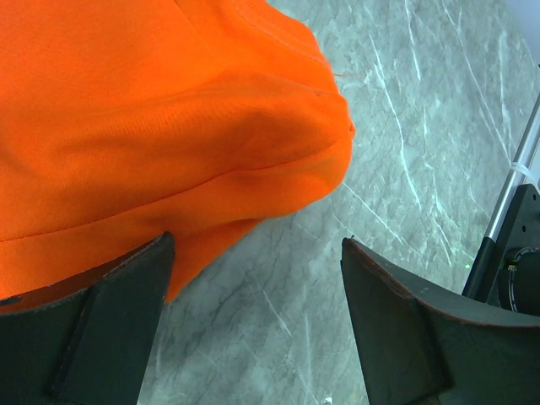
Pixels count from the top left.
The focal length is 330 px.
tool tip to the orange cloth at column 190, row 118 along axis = 3cm
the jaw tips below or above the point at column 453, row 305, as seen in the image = above
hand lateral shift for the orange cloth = left 3cm
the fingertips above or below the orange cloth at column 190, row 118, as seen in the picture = below
